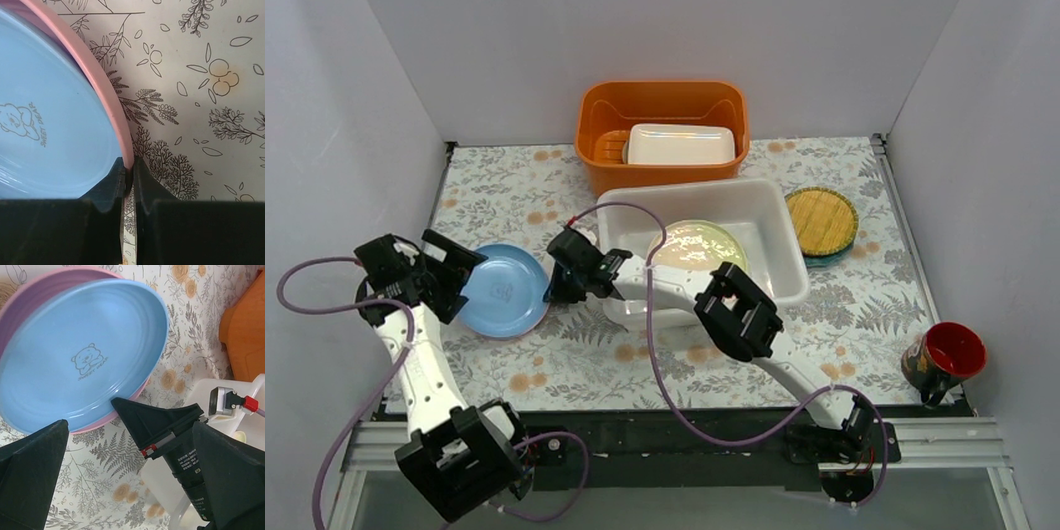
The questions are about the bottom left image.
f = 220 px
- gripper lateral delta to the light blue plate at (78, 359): 5.7 centimetres to the left
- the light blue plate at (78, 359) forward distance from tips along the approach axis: 10.1 centimetres
